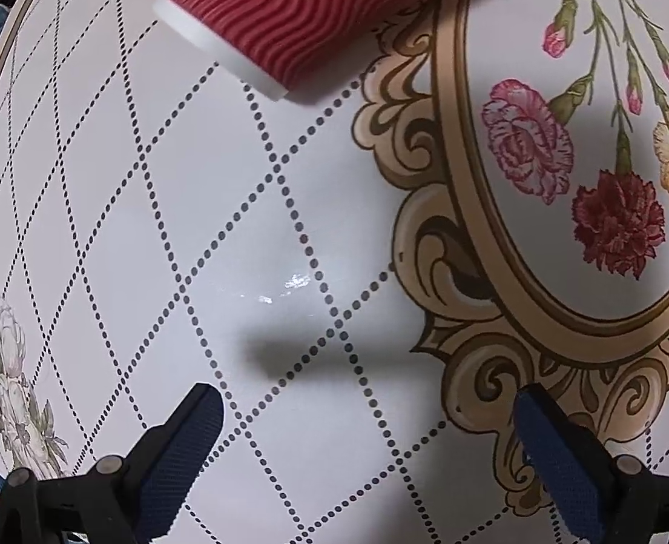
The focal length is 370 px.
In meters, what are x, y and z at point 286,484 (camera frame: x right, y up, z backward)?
(-0.024, -0.097, -0.151)

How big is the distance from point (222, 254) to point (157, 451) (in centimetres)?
8.8

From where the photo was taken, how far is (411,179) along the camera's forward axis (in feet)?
0.44

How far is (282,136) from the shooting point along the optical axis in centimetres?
14.0

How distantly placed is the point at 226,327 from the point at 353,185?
77 mm

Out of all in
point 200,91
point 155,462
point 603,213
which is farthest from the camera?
point 200,91

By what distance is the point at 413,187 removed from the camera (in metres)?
0.13

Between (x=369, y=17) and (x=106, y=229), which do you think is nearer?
(x=369, y=17)

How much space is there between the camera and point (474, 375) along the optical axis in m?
0.13

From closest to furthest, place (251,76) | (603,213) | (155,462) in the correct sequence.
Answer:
(155,462) → (251,76) → (603,213)

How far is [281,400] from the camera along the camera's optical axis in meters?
0.15

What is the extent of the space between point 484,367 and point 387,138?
0.10 m

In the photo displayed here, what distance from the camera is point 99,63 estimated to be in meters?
0.15

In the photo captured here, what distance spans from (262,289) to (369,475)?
9.2 centimetres

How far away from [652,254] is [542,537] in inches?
5.90

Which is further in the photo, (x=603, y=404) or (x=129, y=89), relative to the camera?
(x=129, y=89)

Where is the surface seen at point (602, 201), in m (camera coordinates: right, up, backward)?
(0.108, 0.030, -0.120)

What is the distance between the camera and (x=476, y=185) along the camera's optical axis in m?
0.13

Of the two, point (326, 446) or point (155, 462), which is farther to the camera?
point (326, 446)

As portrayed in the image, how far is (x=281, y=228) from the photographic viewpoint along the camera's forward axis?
0.14 metres

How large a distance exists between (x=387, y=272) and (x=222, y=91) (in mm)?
105

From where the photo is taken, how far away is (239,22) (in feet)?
0.27

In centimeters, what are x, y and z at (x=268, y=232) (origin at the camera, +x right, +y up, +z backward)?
(-2.6, 1.5, -14.4)
